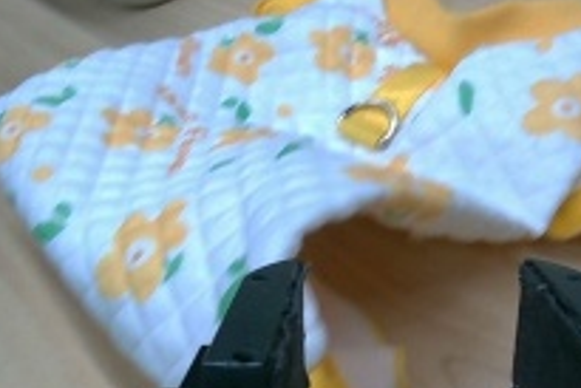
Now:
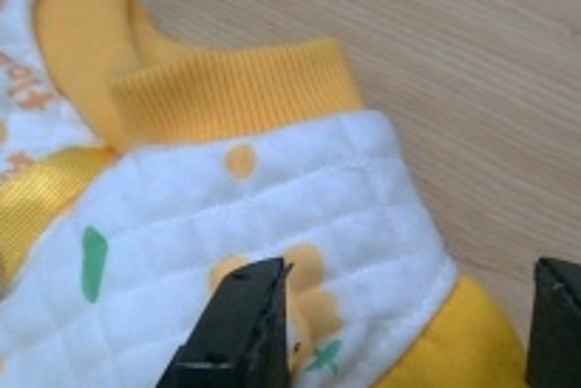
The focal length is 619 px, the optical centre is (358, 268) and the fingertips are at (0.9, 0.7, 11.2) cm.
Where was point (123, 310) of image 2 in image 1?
[488, 114]
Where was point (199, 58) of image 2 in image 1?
[512, 4]
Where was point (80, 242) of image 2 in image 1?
[457, 88]
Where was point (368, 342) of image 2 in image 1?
out of view
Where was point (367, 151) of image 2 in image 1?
out of view
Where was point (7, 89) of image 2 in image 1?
[377, 33]
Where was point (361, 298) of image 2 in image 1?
out of view
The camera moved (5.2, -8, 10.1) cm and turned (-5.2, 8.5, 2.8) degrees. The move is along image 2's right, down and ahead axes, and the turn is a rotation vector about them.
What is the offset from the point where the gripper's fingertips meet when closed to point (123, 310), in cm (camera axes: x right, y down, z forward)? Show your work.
Match in image 1: (488, 114)
Lens distortion: small
Without the rotation = (488, 114) rotated by (5.2, -8.5, -2.8) degrees = (388, 52)
Parallax in x = 388 - 123 = 265 px
Pixels from centre = 388 - 358 = 30 px
Depth = (focal length * move right - pixels from centre * move ahead) / parallax = (619 * 5.2 - 30 * 10.1) / 265 = (3218.8 - 303) / 265 = 2915.8 / 265 = 11.0 cm
Right of the camera = (x - centre x) * depth / focal length = (123 - 358) * 11.0 / 619 = -4.2 cm
Down from the camera = (y - centre y) * depth / focal length = (310 - 268) * 11.0 / 619 = 0.7 cm
From the fingertips = (right, down, depth) - fingertips = (-4.2, 0.7, 11.0) - (0.9, 0.7, 11.2) = (-5.1, 0.0, -0.2) cm
Between the fingers? no
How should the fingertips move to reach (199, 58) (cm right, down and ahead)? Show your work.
Match in image 1: (512, 4)
Lens distortion: small
Without the rotation = (512, 4) rotated by (5.2, -8.5, -2.8) degrees = (407, -63)
Parallax in x = 407 - 199 = 208 px
Pixels from centre = 407 - 358 = 49 px
Depth = (focal length * move right - pixels from centre * move ahead) / parallax = (619 * 5.2 - 49 * 10.1) / 208 = (3218.8 - 494.9) / 208 = 2723.9 / 208 = 13.1 cm
Right of the camera = (x - centre x) * depth / focal length = (199 - 358) * 13.1 / 619 = -3.4 cm
Down from the camera = (y - centre y) * depth / focal length = (58 - 268) * 13.1 / 619 = -4.4 cm
From the fingertips = (right, down, depth) - fingertips = (-3.4, -4.4, 13.1) - (0.9, 0.7, 11.2) = (-4.3, -5.1, 1.9) cm
Between the fingers? no
